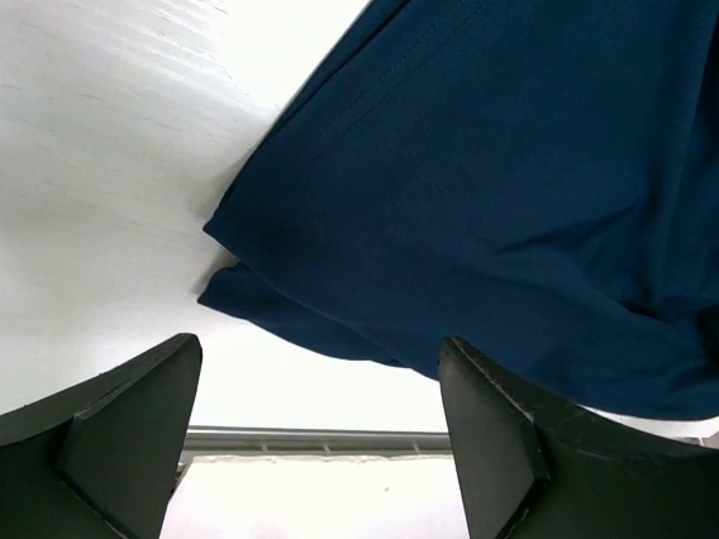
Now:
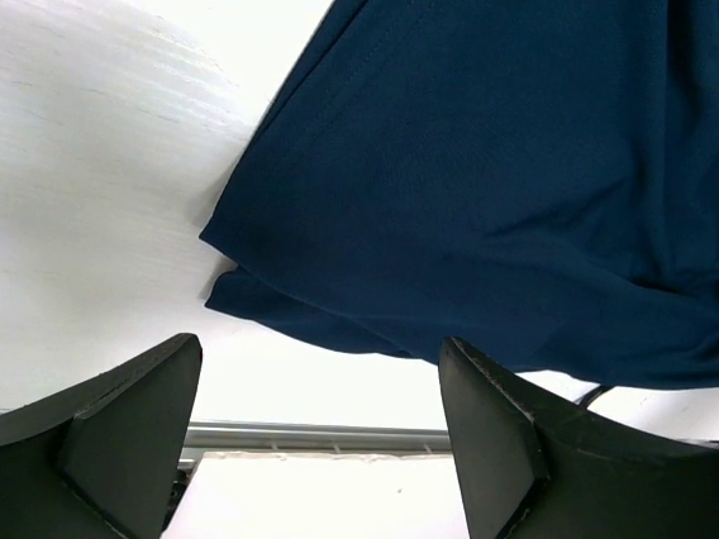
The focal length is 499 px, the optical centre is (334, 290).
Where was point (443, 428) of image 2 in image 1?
[436, 428]
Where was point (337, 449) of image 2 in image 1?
[327, 450]
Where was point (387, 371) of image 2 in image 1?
[383, 378]
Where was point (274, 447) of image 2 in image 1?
[264, 448]
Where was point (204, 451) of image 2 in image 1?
[193, 454]
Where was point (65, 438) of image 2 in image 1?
on the gripper
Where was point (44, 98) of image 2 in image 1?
[34, 102]
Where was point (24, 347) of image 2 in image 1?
[8, 357]
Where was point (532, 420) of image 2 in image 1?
on the gripper
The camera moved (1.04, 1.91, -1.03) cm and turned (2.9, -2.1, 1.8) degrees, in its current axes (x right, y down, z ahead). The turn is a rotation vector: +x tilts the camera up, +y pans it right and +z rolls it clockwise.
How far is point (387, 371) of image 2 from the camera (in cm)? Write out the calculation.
Match in image 1: (383, 378)
Lens distortion: small
Without the rotation = (383, 378) rotated by (-2.9, 2.1, -1.8) degrees = (405, 403)
Shift in y = 403 - 371 = 32 px
Pixels from centre = 403 - 290 = 113 px
Depth = (focal length * move down - pixels from centre * move ahead) / shift = (499 * 1.91 - 113 * (-1.03)) / 32 = (953.09 - (-116.39)) / 32 = 1069.48 / 32 = 33.4 cm
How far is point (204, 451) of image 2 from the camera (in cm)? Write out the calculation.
Match in image 1: (193, 454)
Lens distortion: small
Without the rotation = (193, 454) rotated by (-2.9, 2.1, -1.8) degrees = (216, 485)
Shift in y = 485 - 451 = 34 px
Pixels from centre = 485 - 290 = 195 px
Depth = (focal length * move down - pixels from centre * move ahead) / shift = (499 * 1.91 - 195 * (-1.03)) / 34 = (953.09 - (-200.85)) / 34 = 1153.94 / 34 = 33.9 cm
